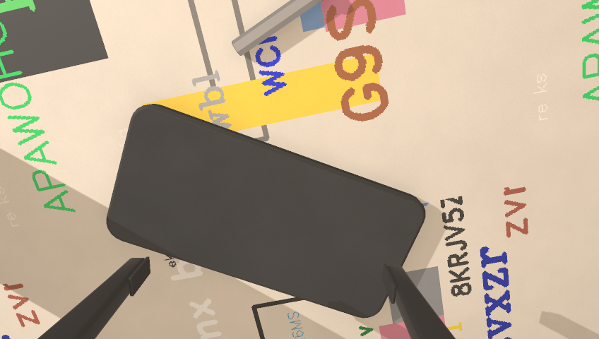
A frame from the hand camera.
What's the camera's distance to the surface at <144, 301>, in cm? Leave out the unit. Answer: 20.4
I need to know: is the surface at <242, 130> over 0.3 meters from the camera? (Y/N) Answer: N.
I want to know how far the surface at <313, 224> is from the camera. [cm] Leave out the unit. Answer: 18.3
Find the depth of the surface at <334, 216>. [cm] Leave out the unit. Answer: 18.2
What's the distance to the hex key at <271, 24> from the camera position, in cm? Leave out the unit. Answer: 16.1
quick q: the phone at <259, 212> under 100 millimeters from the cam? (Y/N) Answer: N.
